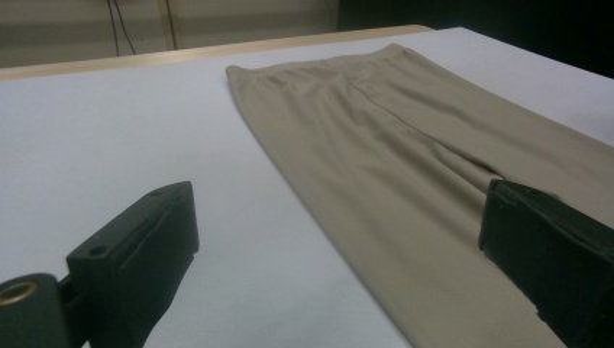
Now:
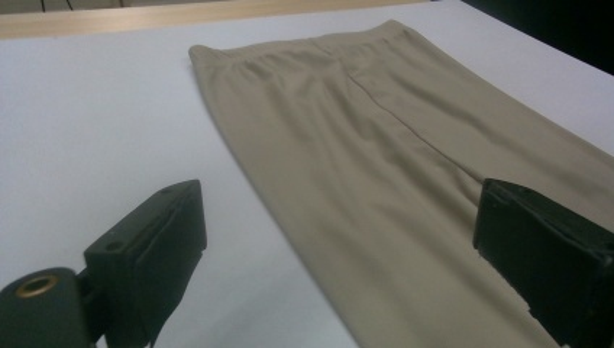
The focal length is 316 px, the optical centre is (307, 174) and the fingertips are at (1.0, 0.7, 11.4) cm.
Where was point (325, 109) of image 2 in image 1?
[328, 106]
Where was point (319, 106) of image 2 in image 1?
[323, 104]
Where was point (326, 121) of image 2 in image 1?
[327, 113]
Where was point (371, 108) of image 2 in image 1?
[367, 104]
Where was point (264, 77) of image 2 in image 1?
[281, 85]
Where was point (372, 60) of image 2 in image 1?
[372, 72]
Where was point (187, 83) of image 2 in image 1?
[223, 92]
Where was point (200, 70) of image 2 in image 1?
[232, 82]
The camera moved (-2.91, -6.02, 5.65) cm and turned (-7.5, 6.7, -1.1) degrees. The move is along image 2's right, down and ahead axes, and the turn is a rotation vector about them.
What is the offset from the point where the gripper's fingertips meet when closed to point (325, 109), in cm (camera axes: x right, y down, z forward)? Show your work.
Match in image 1: (328, 106)
Lens distortion: small
Corrected for the turn = (328, 106) rotated by (7.5, -6.7, 1.1) degrees = (293, 61)
Shift in y = 61 - 109 = -48 px
Pixels from centre = 61 - 174 = -113 px
Depth = (focal length × move down - pixels from centre × move ahead) / shift = (316 × (-6.02) - (-113) × 5.65) / (-48) = (-1902.32 - (-638.45)) / (-48) = -1263.87 / (-48) = 26.3 cm
Right of the camera = (x - centre x) × depth / focal length = (325 - 307) × 26.3 / 316 = 1.5 cm
Down from the camera = (y - centre y) × depth / focal length = (109 - 174) × 26.3 / 316 = -5.4 cm
From the fingertips = (right, down, depth) - fingertips = (1.5, -5.4, 26.3) - (1.0, 0.7, 11.4) = (0.5, -6.1, 14.9) cm
Between the fingers? no
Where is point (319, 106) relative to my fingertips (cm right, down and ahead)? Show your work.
Match in image 1: (323, 104)
Lens distortion: small
Corrected for the turn = (323, 104) rotated by (7.5, -6.7, 1.1) degrees = (288, 59)
Shift in y = 59 - 106 = -47 px
Pixels from centre = 59 - 174 = -115 px
Depth = (focal length × move down - pixels from centre × move ahead) / shift = (316 × (-6.02) - (-115) × 5.65) / (-47) = (-1902.32 - (-649.75)) / (-47) = -1252.57 / (-47) = 26.7 cm
Right of the camera = (x - centre x) × depth / focal length = (319 - 307) × 26.7 / 316 = 1.0 cm
Down from the camera = (y - centre y) × depth / focal length = (106 - 174) × 26.7 / 316 = -5.7 cm
From the fingertips = (right, down, depth) - fingertips = (1.0, -5.7, 26.7) - (1.0, 0.7, 11.4) = (0.0, -6.4, 15.3) cm
Between the fingers? no
